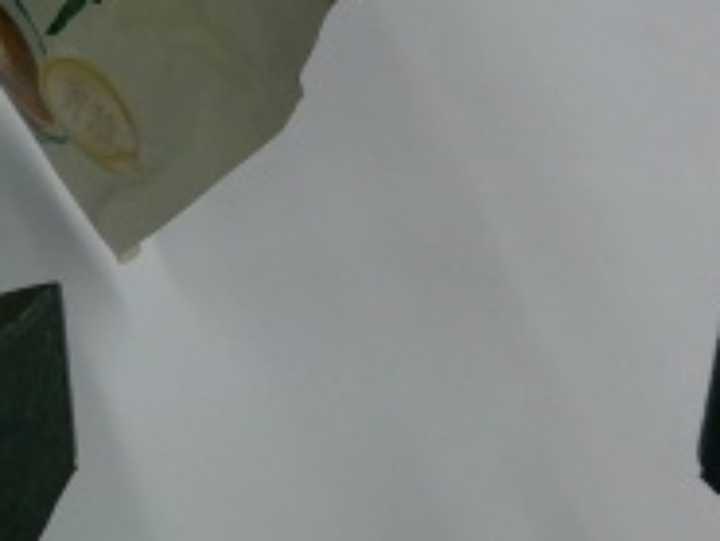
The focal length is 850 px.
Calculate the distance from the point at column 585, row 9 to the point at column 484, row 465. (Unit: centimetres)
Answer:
about 20.3 centimetres
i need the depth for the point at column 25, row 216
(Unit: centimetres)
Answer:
about 24.8 centimetres
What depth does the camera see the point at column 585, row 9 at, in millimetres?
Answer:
about 368 millimetres
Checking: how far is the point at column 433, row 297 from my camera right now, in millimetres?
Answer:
about 298 millimetres
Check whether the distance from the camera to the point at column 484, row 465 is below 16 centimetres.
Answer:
nope
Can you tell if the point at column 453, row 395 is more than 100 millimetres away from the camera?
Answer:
yep
